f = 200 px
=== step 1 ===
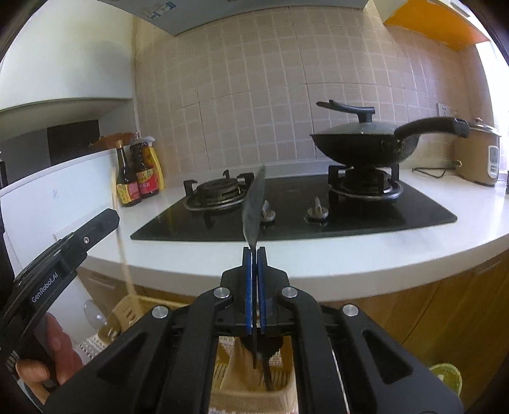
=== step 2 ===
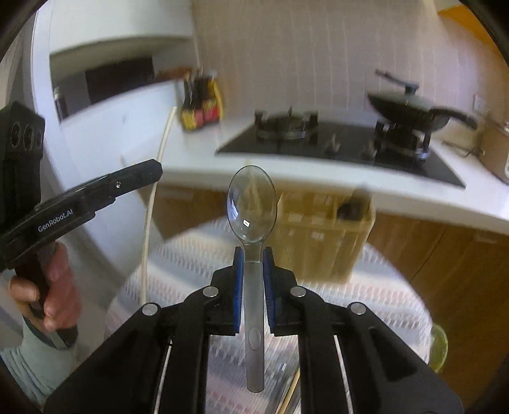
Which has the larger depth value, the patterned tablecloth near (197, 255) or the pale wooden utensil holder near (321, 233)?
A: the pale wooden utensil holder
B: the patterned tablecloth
B

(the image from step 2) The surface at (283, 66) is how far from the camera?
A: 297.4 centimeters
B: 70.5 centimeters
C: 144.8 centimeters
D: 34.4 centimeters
B

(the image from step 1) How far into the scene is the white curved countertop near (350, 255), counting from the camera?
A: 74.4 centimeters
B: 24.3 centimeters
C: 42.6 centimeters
B

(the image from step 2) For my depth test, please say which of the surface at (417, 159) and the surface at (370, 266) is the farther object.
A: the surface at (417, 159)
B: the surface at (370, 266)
A

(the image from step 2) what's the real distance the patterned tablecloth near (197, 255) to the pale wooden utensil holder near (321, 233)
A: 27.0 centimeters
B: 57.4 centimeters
A

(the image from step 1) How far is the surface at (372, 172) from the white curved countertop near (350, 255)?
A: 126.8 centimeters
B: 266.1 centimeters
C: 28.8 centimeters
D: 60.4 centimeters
C

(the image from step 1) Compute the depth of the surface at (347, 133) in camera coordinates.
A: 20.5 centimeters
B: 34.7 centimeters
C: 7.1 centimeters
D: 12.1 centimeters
B

